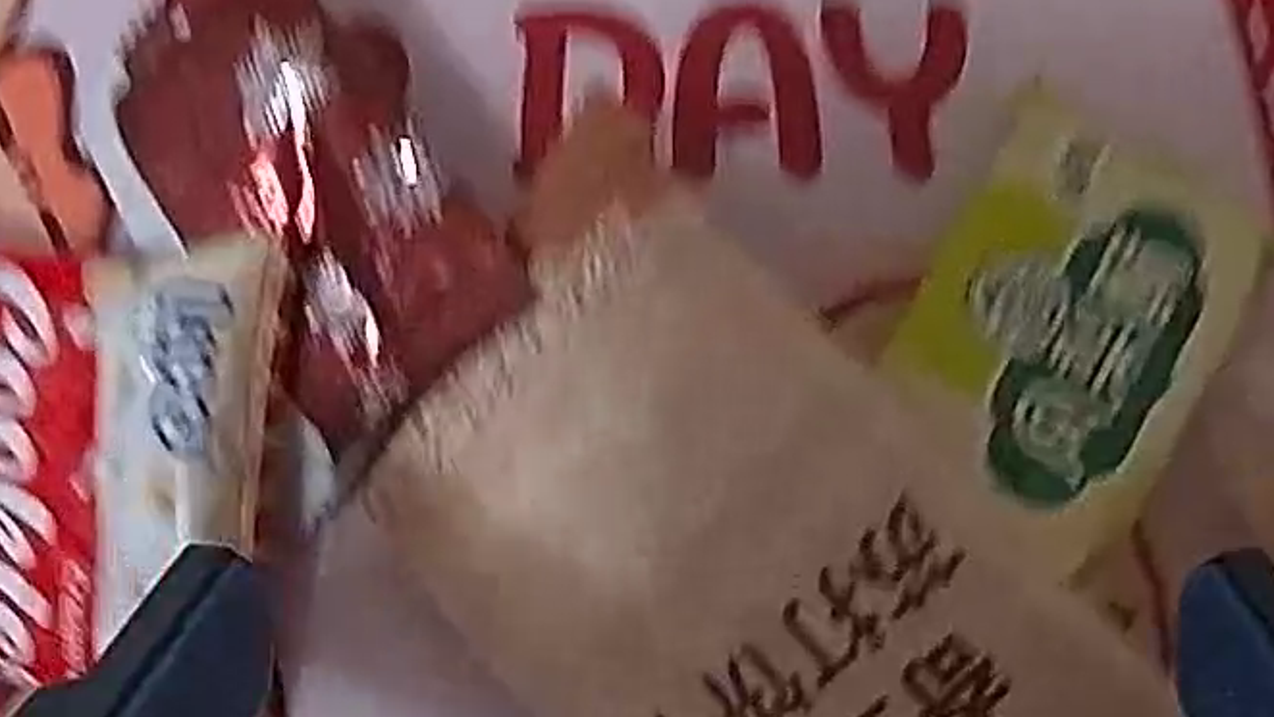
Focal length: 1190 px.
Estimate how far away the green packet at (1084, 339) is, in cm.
15.6
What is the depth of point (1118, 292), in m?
0.147
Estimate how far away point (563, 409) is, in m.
0.137
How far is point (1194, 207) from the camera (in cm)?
15.1
